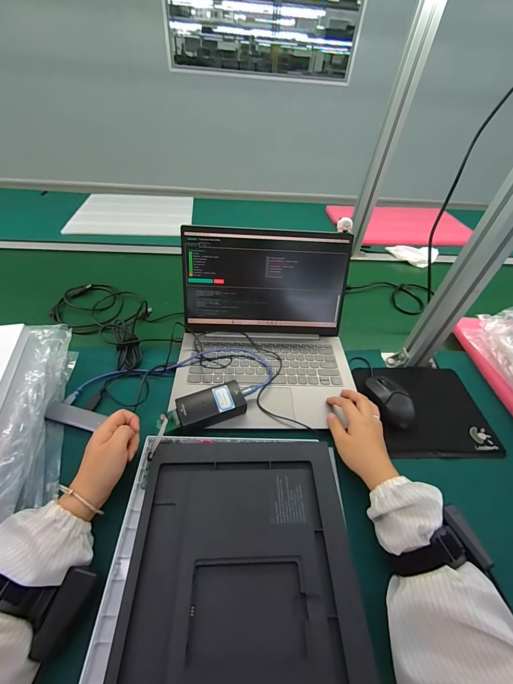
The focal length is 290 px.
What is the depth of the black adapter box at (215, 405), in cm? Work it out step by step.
Endpoints: (177, 419), (244, 397)
True span ≈ 11.4 cm
Span in pixels = sqrt((244 - 177)^2 + (419 - 397)^2) = 71 px
Distance from the camera = focal length * true span / span in pixels = 290 * 11.4 / 71 = 46.6 cm
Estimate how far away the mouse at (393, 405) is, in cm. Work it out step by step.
Endpoints: (372, 375), (407, 429)
True span ≈ 11.2 cm
Span in pixels = sqrt((407 - 372)^2 + (429 - 375)^2) = 64 px
Distance from the camera = focal length * true span / span in pixels = 290 * 11.2 / 64 = 50.8 cm
